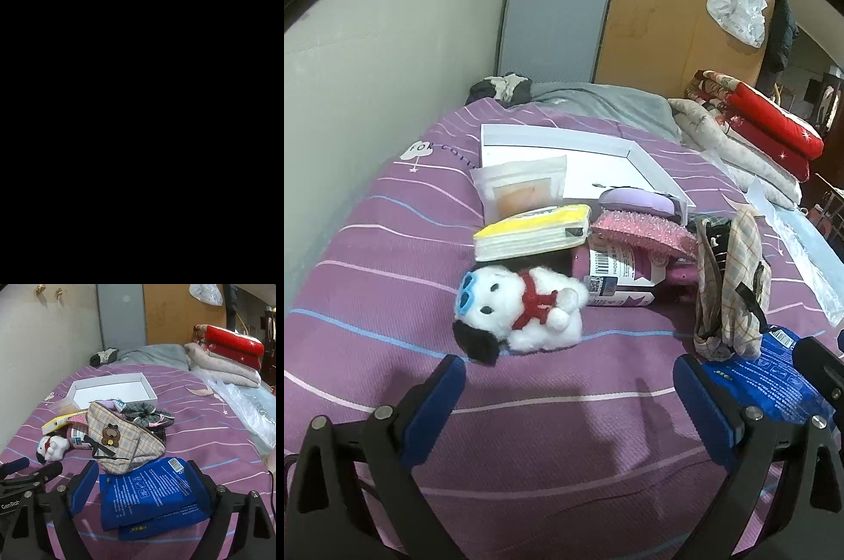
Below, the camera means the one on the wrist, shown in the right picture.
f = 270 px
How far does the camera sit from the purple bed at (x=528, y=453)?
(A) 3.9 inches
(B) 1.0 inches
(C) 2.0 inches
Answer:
A
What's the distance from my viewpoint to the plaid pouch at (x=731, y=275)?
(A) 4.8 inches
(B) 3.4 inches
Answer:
A
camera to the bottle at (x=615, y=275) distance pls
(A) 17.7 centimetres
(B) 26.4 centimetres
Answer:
A
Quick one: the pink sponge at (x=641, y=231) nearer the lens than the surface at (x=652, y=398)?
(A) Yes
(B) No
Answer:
B
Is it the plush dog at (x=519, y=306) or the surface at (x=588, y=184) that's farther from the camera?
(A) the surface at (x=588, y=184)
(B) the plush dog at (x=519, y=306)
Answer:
A
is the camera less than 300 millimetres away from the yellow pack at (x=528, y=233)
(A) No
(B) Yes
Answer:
B
